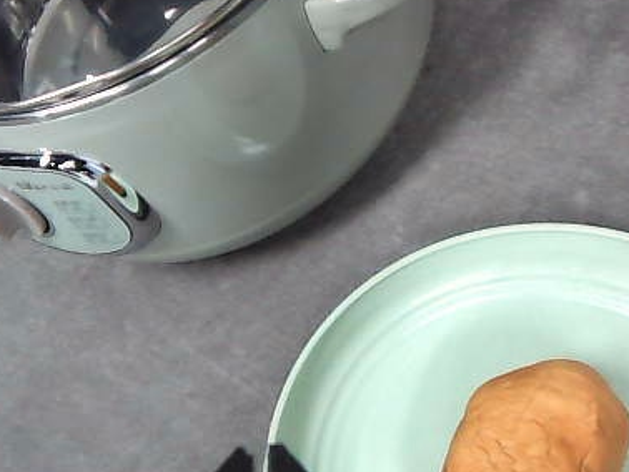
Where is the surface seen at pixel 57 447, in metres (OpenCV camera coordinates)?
(-0.125, 0.103, 0.352)

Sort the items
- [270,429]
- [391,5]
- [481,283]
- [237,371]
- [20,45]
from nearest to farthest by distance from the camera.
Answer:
[391,5]
[270,429]
[481,283]
[237,371]
[20,45]

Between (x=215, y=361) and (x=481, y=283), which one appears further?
(x=215, y=361)

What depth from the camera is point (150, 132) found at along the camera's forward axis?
0.27 metres

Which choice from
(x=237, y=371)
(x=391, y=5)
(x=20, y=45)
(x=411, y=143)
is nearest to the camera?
(x=391, y=5)

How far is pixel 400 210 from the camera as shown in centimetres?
36.1

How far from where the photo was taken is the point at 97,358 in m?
0.37

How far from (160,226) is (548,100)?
18.9 cm

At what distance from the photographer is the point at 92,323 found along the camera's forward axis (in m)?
0.38

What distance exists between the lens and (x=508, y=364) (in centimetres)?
30.7

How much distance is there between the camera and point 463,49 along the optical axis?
1.292 feet

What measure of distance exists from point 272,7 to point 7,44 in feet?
0.69

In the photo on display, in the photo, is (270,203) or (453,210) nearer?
(270,203)

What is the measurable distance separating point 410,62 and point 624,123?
0.324 ft

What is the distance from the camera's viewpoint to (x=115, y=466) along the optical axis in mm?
339

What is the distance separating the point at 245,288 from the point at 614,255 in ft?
0.54

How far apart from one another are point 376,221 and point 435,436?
0.11m

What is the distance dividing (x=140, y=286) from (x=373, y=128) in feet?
0.47

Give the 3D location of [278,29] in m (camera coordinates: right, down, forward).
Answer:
(-0.013, -0.071, 0.267)

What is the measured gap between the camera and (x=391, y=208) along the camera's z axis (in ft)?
1.19

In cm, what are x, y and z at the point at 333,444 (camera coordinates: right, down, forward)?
(0.8, 8.6, 30.7)

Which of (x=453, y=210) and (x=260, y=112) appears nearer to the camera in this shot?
(x=260, y=112)

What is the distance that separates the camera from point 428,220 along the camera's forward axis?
354mm
